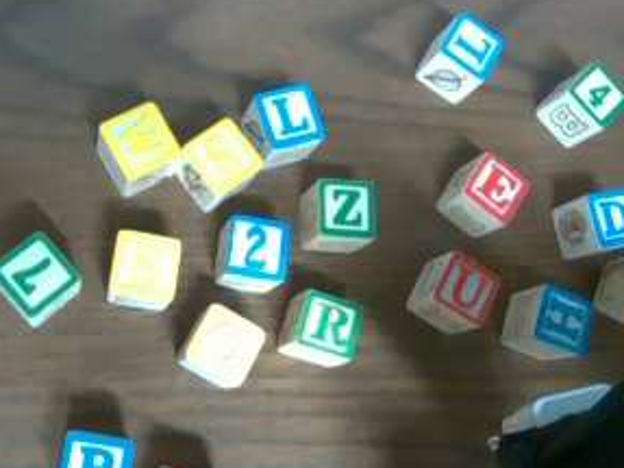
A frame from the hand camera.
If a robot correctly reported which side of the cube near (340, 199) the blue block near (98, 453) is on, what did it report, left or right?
Left.
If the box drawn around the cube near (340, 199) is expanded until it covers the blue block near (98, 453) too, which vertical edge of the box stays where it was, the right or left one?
Right.
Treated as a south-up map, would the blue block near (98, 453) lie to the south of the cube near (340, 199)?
No.
